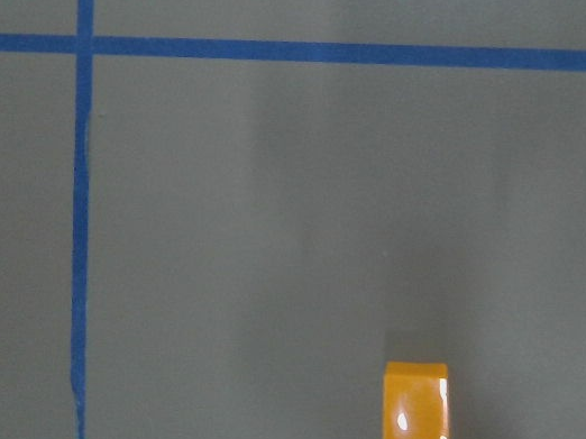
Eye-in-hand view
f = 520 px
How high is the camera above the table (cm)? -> approximately 26.9 centimeters
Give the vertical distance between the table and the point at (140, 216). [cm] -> approximately 0.0 centimeters
